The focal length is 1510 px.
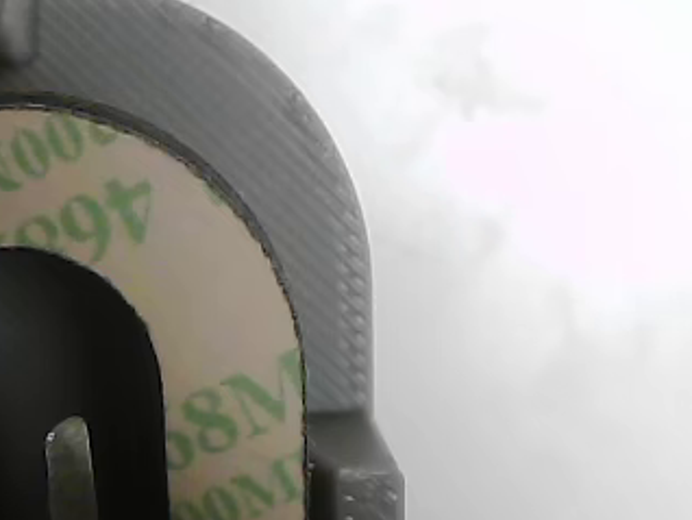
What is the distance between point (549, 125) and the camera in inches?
8.03

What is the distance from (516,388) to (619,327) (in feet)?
0.055

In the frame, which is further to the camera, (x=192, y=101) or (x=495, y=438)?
(x=495, y=438)

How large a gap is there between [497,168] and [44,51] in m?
0.079

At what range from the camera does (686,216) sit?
208 millimetres

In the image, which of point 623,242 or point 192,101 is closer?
point 192,101

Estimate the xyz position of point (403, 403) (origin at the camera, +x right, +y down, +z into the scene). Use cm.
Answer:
(0.8, 2.0, 20.7)

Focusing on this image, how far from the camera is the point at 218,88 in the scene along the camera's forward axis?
0.477ft

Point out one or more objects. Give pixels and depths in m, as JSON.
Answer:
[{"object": "light grey holder", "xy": [153, 27], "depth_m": 0.144}]

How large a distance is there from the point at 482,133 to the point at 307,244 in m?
0.062

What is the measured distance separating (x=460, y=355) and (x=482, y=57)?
0.041 m

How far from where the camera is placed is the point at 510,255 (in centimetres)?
20.6

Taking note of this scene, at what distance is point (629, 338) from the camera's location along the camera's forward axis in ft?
0.685

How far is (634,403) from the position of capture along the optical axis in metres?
0.210

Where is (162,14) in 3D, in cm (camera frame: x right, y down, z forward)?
(-1.8, -2.4, 14.5)

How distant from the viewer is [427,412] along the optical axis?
207mm

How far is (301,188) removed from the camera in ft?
0.484
